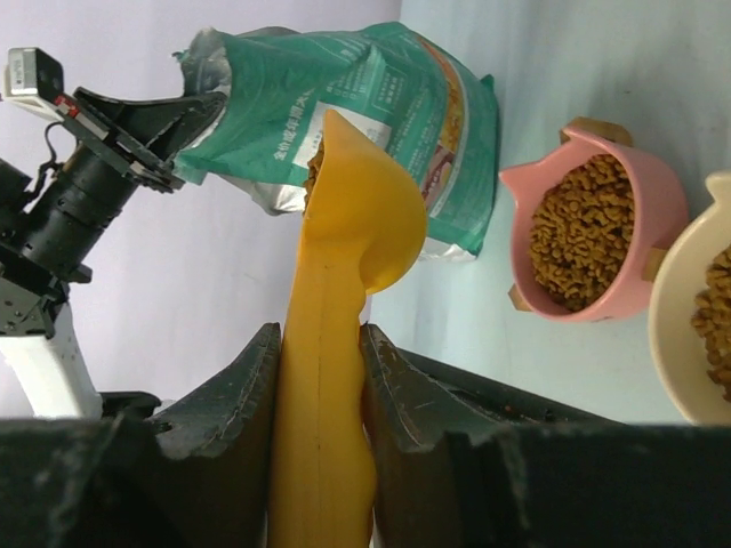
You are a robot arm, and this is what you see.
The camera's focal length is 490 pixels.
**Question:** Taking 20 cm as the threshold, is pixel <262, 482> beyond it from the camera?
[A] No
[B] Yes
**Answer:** A

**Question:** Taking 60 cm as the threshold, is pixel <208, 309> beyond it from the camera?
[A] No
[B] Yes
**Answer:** B

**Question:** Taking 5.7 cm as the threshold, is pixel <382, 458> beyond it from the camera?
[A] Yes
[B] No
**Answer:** A

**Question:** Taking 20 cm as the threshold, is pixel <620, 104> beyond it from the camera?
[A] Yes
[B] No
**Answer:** A

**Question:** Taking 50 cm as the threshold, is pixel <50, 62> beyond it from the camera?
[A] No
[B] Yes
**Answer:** A

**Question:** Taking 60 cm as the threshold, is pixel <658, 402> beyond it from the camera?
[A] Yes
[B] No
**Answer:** B

